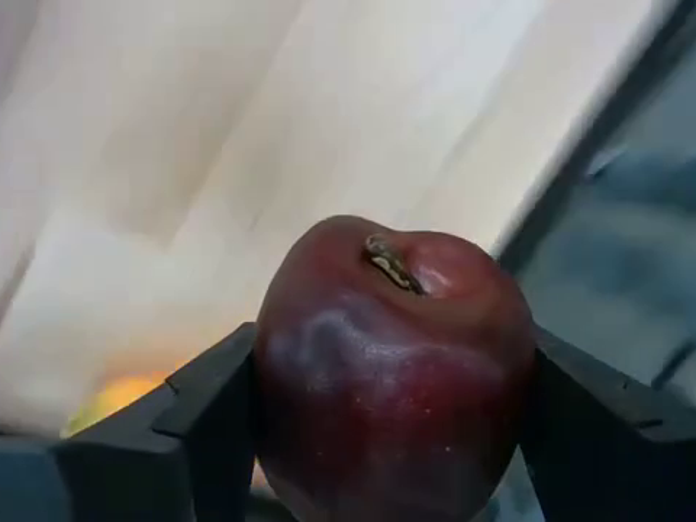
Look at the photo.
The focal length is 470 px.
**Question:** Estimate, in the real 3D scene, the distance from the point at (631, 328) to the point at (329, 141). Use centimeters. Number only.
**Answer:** 22.4

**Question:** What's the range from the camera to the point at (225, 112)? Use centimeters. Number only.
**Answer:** 18.6

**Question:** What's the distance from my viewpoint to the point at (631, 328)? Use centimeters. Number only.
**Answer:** 29.1

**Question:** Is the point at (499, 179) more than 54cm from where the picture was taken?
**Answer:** No.

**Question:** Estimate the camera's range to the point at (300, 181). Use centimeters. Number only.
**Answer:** 20.4

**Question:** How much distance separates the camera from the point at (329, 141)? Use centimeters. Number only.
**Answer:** 20.1

